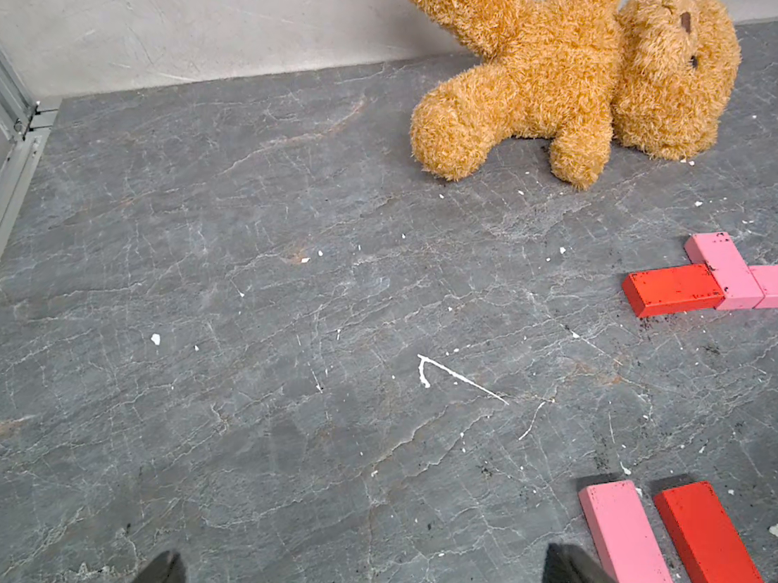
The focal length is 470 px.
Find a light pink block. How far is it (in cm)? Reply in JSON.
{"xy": [709, 250], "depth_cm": 36.1}
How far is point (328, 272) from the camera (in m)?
0.383
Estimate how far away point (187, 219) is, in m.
0.423
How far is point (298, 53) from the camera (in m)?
0.559
